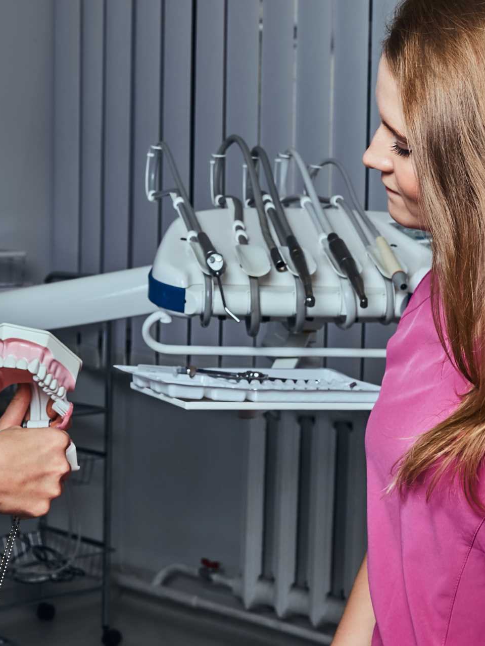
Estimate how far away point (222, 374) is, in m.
1.617
